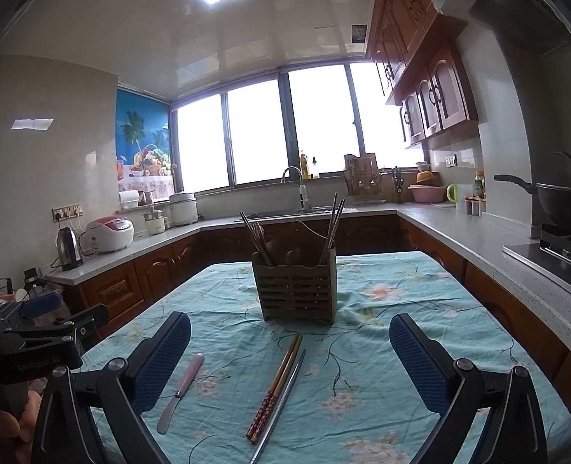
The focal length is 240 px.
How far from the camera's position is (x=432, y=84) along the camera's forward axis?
0.91 metres

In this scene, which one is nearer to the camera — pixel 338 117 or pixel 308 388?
pixel 308 388

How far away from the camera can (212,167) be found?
224.6cm

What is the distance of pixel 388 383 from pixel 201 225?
1.74m

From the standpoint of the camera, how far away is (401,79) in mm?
1147

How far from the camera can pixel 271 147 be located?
208.5cm

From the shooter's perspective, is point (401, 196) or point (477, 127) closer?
point (477, 127)

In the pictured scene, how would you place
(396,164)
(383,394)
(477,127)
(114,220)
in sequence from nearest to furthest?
(383,394), (477,127), (114,220), (396,164)

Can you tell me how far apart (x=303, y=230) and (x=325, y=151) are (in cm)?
171.8

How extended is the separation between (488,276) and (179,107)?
9.241 ft

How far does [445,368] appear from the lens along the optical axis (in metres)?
0.06

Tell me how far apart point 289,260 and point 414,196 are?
5.129 feet

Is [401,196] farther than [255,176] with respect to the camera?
No

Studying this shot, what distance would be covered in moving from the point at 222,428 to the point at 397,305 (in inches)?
14.05

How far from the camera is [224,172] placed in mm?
2227

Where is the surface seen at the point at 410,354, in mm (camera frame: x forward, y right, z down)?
(82, 54, 52)

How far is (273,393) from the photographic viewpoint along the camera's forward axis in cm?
23.8

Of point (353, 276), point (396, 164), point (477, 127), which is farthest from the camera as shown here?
point (396, 164)

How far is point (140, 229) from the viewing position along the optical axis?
5.266ft

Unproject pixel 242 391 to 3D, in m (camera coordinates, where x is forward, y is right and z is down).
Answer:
(0.248, -0.054, 0.198)

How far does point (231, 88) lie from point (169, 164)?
1004mm

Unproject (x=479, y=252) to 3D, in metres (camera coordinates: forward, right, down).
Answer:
(0.440, 0.472, 0.044)

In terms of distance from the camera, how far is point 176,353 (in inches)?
3.48
